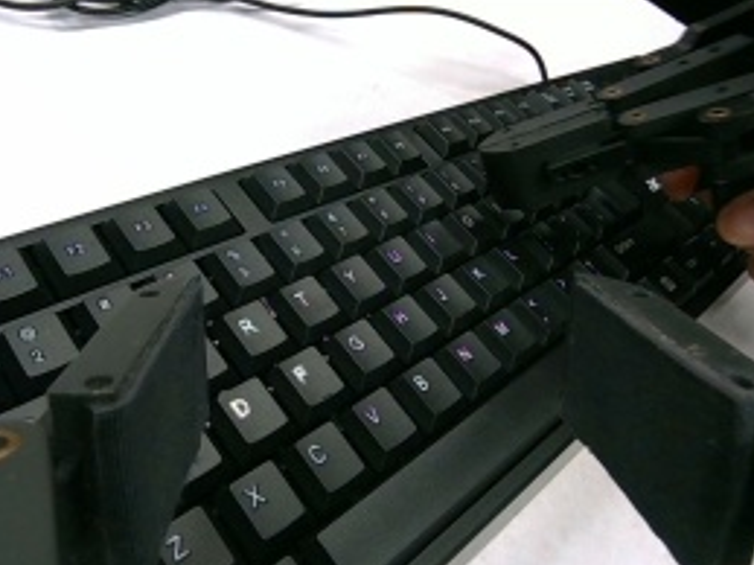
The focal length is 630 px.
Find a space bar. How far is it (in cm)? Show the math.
Location: (374, 537)
Opposite edges: (422, 452), (467, 501)
Size in pixels = √((467 − 422)² + (501 − 452)²) = 67 px
True size ≈ 1.6 cm
Depth = focal length × true size / size in pixels = 630 × 1.6 / 67 = 15.0 cm
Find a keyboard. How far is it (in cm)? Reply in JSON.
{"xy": [388, 283], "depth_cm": 19.5}
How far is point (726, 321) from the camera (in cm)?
27.0
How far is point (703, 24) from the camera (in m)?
0.209
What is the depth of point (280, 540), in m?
0.137
